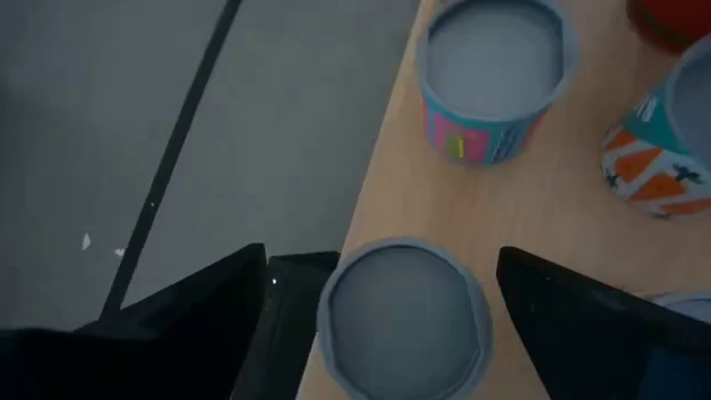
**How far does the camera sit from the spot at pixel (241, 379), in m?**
The spot at pixel (241, 379) sits about 0.687 metres away.

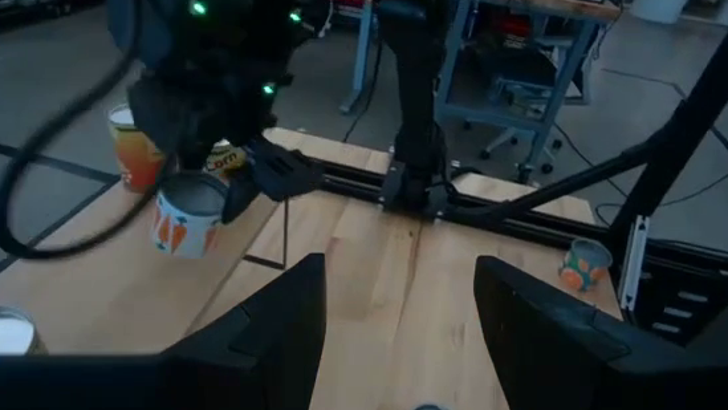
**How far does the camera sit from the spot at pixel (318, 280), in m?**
The spot at pixel (318, 280) sits about 0.091 metres away.

